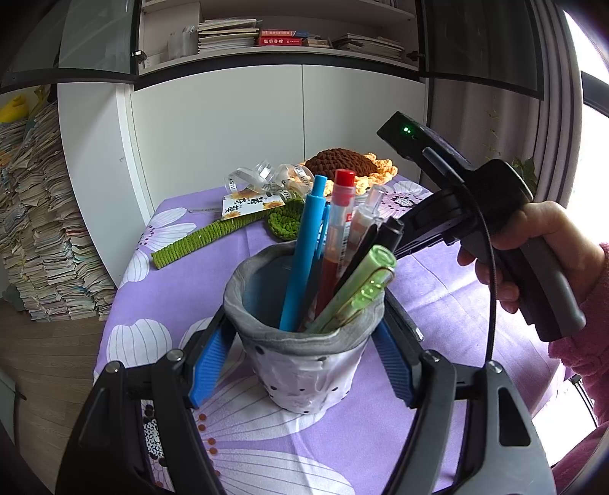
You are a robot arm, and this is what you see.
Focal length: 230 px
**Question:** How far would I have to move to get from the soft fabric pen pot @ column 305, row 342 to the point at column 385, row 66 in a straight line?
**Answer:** 923 mm

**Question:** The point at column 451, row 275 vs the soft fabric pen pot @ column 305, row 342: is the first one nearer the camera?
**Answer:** nope

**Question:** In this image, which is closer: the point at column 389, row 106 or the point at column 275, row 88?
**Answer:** the point at column 275, row 88

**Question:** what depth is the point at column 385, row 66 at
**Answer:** 617 mm

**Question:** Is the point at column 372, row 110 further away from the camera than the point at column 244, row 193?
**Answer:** yep

